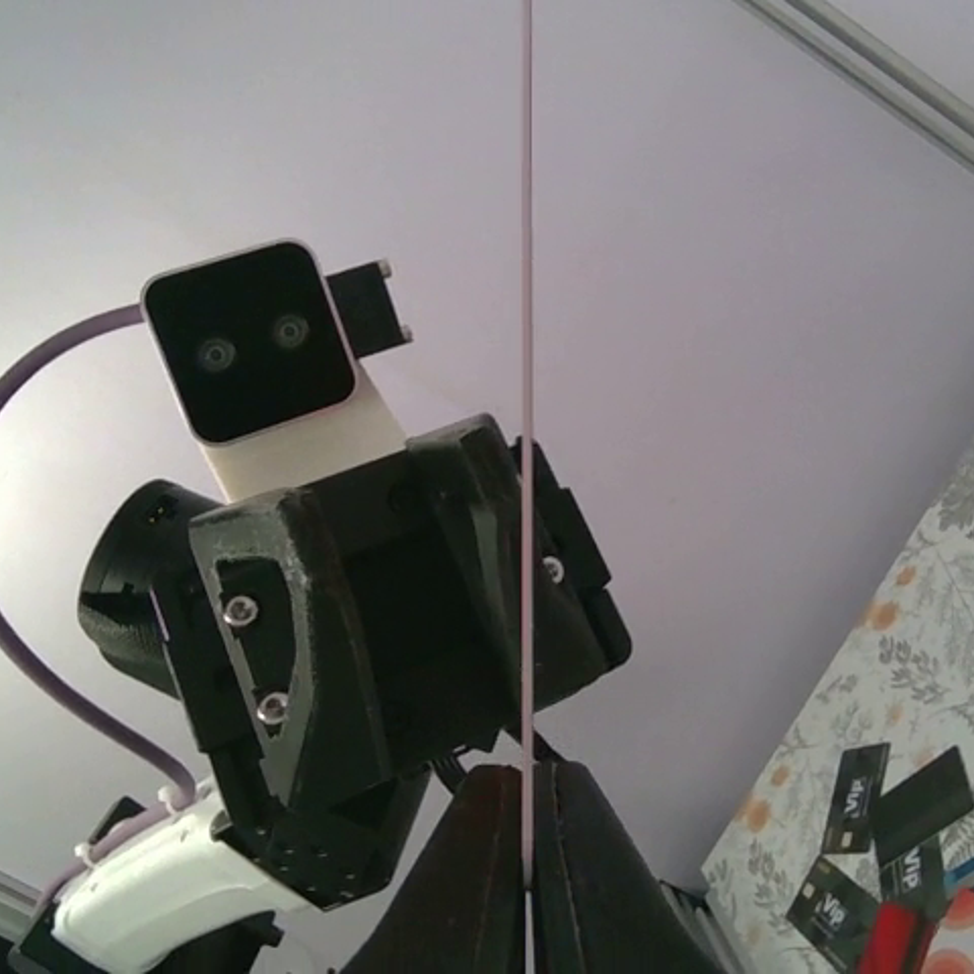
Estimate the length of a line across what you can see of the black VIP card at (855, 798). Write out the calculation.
Real span ≈ 8.2 cm
Edge pixels: (845, 852), (865, 747)
Span in the image = sqrt((865 - 845)^2 + (852 - 747)^2) = 107 px
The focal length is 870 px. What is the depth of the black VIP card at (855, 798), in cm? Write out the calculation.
Distance = focal length * real span / span in the image = 870 * 8.2 / 107 = 66.7 cm
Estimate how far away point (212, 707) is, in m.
0.194
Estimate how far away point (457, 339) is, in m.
0.751
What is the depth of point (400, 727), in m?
0.181
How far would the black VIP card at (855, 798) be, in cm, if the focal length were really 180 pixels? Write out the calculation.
Distance = focal length * real span / span in the image = 180 * 8.2 / 107 = 13.8 cm
